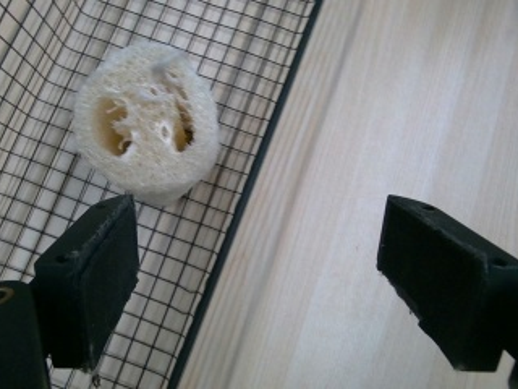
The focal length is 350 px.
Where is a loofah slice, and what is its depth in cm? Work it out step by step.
Pixel: (146, 122)
Edge pixels: (97, 69), (205, 177)
Size in pixels = sqrt((205 - 97)**2 + (177 - 69)**2) = 153 px
Physical size ~ 6.2 cm
Depth = focal length * physical size / size in pixels = 350 * 6.2 / 153 = 14.2 cm
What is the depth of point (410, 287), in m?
0.086
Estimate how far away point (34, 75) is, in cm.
23.2
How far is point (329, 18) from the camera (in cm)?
24.2
